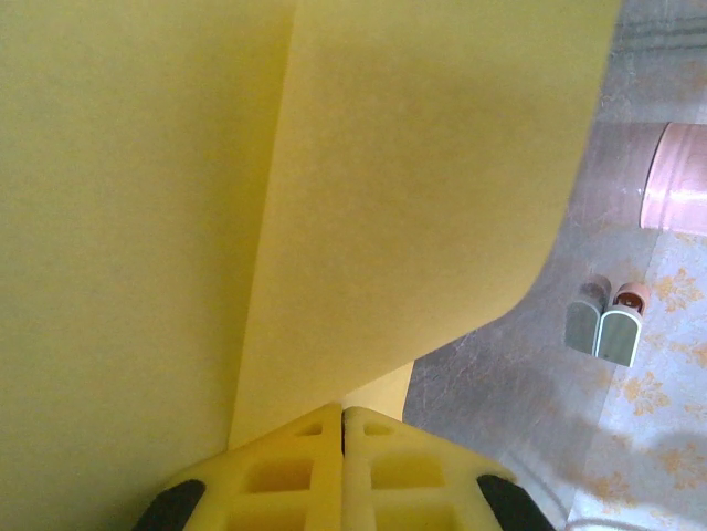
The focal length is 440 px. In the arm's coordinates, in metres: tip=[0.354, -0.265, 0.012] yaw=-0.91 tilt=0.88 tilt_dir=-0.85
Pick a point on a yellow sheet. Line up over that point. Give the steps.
Yellow sheet: pixel (431, 210)
Where the gripper would land: (339, 418)
Offset right in the image ~ 0.033 m
Offset up in the image ~ 0.040 m
Image right, in the arm's axes = (cos(yaw), sin(yaw)) = (cos(-0.91), sin(-0.91)) = (0.614, -0.790)
Image up, in the arm's axes = (-sin(yaw), cos(yaw)) = (0.790, 0.614)
Move = offset right * image right + offset up * image up = 0.033 * (0.614, -0.790) + 0.040 * (0.790, 0.614) = (0.052, -0.002) m
New position = tip + move = (0.354, -0.265) + (0.052, -0.002) = (0.406, -0.267) m
Distance to move = sqrt(0.052**2 + (-0.002)**2) = 0.052 m
Lined up to begin with (within 0.02 m)? 0.052 >= 0.02, so no
